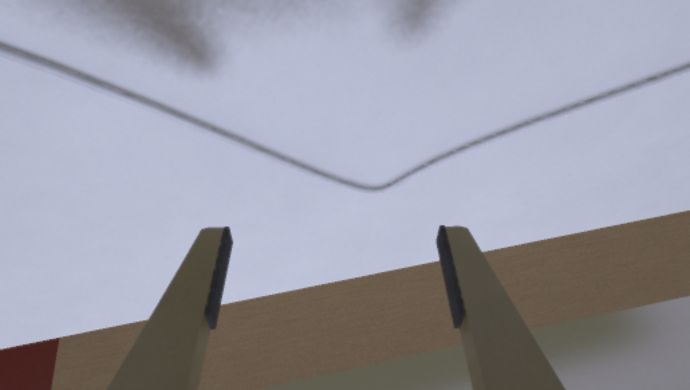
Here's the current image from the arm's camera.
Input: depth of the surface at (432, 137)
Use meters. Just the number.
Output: 0.220
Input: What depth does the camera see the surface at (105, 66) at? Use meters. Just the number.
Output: 0.150
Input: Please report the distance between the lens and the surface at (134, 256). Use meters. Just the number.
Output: 0.254
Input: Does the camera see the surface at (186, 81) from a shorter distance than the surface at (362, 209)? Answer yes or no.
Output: Yes.
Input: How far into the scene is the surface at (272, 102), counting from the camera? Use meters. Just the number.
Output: 0.180
